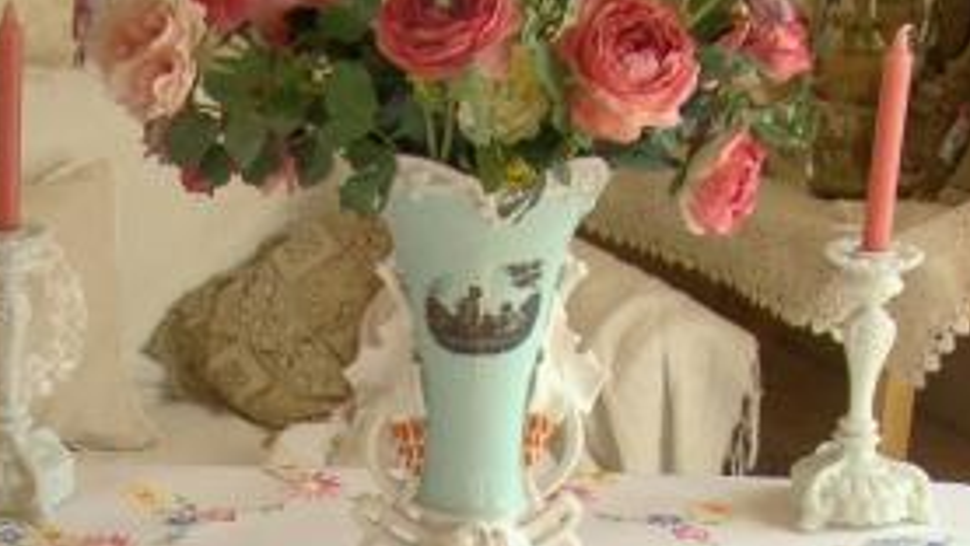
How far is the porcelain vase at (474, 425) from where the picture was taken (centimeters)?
Seen from the camera, the porcelain vase at (474, 425) lies at a depth of 228.8 cm.

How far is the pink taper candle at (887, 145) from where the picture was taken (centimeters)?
Seen from the camera, the pink taper candle at (887, 145) lies at a depth of 241.1 cm.

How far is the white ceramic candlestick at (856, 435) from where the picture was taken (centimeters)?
Seen from the camera, the white ceramic candlestick at (856, 435) lies at a depth of 251.9 cm.

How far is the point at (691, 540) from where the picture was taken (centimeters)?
Seen from the camera, the point at (691, 540) lies at a depth of 249.9 cm.

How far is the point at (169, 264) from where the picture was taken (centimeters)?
Seen from the camera, the point at (169, 264) lies at a depth of 377.2 cm.

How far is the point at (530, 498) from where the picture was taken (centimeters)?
Seen from the camera, the point at (530, 498) lies at a depth of 235.1 cm.

